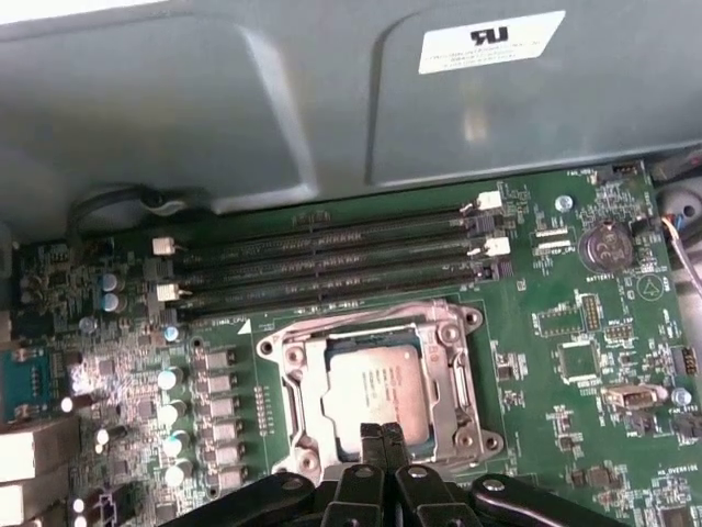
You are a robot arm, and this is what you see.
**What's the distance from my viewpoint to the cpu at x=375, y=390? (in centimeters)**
about 18.7 cm

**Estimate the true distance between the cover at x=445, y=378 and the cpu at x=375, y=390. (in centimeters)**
about 3.1 cm

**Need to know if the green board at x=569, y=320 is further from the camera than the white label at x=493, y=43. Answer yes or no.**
yes

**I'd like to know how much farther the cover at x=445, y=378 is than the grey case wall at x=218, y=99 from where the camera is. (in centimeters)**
about 7.5 cm

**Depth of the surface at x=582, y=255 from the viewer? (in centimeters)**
about 19.9 cm

